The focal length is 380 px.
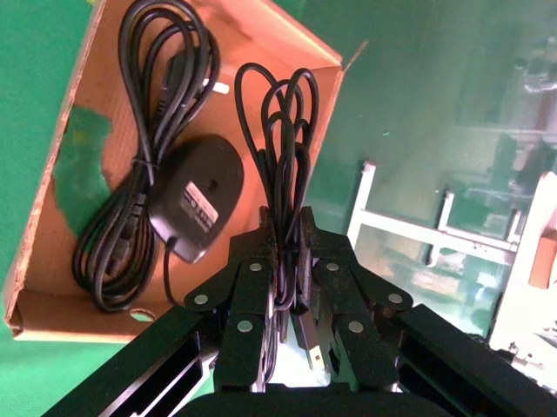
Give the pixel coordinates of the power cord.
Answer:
(141, 165)

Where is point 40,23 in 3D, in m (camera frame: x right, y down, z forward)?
(-0.136, -0.106, 0.209)

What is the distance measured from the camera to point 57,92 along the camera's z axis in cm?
22.2

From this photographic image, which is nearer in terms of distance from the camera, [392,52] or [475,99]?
[392,52]

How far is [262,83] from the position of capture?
0.319 meters

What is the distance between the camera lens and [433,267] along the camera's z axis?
6.843ft

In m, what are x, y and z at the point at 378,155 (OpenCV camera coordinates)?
(0.384, -0.204, 1.495)

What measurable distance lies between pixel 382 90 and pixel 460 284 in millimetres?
1520

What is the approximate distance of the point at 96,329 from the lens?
217 millimetres

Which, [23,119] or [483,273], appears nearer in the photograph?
[23,119]

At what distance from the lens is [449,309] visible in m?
2.365

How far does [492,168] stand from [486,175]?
0.068 metres

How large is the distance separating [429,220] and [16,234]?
1906mm

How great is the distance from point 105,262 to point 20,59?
0.418 feet

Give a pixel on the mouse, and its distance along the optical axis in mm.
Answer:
(197, 196), 268 mm

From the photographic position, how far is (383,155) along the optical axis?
151.7cm

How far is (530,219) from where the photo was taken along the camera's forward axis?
3.595ft

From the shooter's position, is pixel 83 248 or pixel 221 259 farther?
pixel 221 259

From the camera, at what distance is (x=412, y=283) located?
1966 mm
